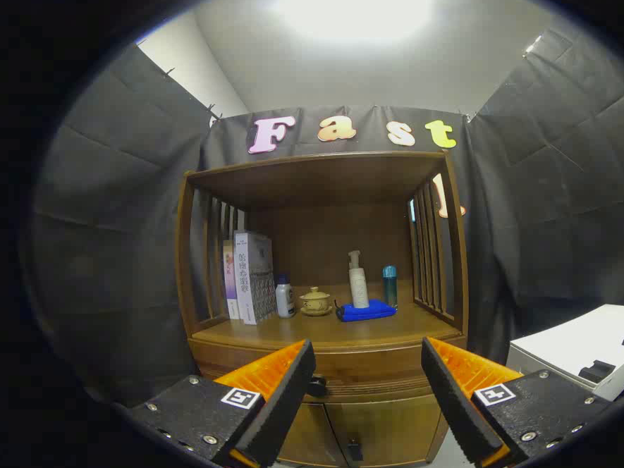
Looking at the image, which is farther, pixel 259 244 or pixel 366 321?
pixel 259 244

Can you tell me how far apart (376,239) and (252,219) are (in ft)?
1.389

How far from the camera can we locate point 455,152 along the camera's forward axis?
1.202 meters

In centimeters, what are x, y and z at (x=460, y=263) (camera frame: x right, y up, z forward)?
(24.1, -5.5, 32.1)

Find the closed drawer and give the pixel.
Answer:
[364, 372]

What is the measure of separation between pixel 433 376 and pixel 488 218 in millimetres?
1263

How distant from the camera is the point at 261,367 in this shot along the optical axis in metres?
0.106

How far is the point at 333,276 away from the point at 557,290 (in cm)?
90.7

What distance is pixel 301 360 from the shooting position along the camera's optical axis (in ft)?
0.392

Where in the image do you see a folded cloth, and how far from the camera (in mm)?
[366,311], 515 mm

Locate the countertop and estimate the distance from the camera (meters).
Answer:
(301,330), 0.465 meters

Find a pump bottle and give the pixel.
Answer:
(359, 280)

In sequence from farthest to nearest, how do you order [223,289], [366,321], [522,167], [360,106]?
[360,106], [522,167], [223,289], [366,321]

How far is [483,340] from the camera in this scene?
2.918ft

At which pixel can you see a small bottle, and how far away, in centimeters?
(284, 297), 57.7 centimeters

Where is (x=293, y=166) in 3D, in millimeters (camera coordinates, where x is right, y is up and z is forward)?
(-41, 151, 440)

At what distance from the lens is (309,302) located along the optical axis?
22.78 inches

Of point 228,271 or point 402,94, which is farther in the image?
point 402,94

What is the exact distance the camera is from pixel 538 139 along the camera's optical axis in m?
0.584

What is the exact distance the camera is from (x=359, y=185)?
1.802 ft

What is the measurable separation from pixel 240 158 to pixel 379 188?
1.019 meters

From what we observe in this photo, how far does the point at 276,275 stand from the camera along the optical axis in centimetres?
72.6

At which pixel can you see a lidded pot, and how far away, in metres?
(314,302), 0.577 metres
